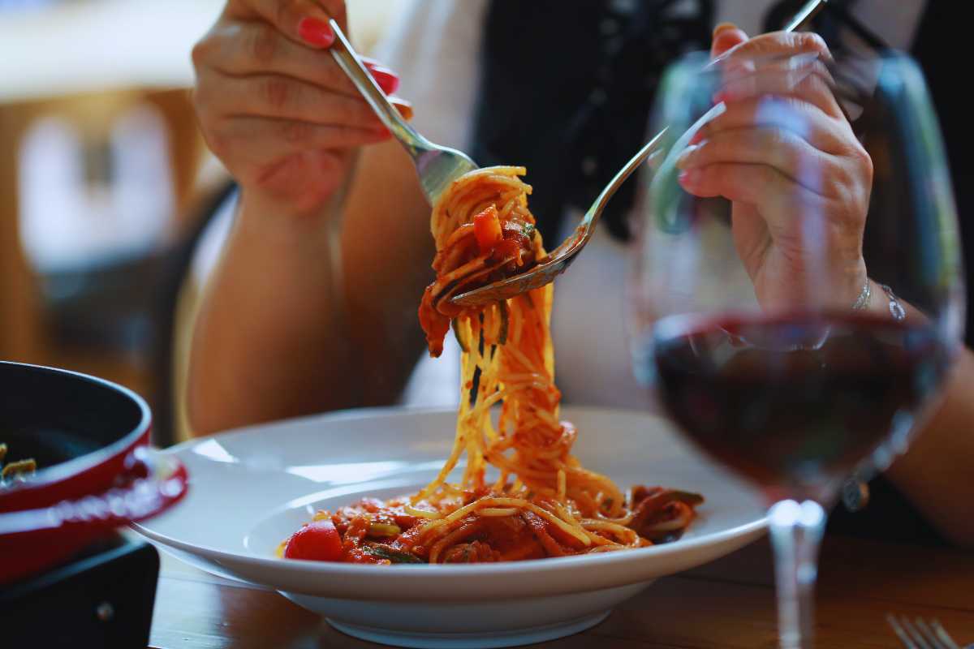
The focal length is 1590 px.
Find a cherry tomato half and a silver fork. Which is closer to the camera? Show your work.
Cherry tomato half: pixel (316, 543), depth: about 69.5 cm
Silver fork: pixel (409, 138), depth: about 83.4 cm
Comparison: 69.5 < 83.4
Answer: cherry tomato half
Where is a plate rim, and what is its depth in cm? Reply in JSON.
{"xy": [441, 570], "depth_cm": 58.4}
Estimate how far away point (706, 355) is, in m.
0.512
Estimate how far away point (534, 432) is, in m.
0.809
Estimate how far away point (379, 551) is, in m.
0.703
